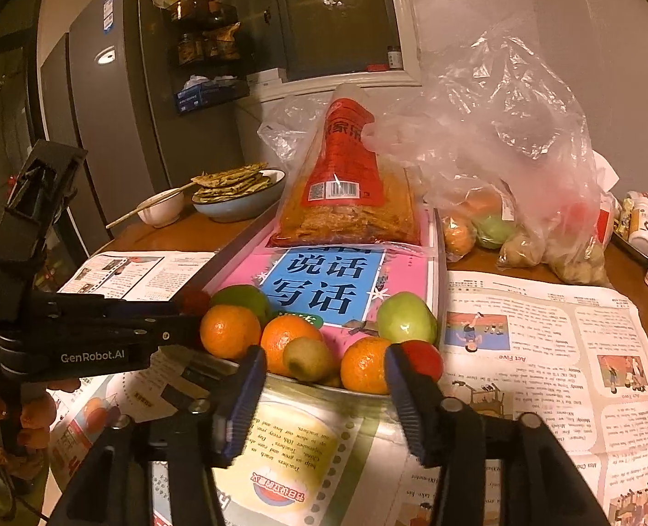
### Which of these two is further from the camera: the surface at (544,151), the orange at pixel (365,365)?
surface at (544,151)

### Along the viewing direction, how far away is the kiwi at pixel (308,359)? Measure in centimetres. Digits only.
14.3

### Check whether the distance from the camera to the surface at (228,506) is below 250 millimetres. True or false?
true

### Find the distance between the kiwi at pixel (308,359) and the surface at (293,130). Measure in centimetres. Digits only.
46.4

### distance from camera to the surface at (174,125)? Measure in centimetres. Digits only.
88.4

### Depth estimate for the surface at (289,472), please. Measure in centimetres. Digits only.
13.3

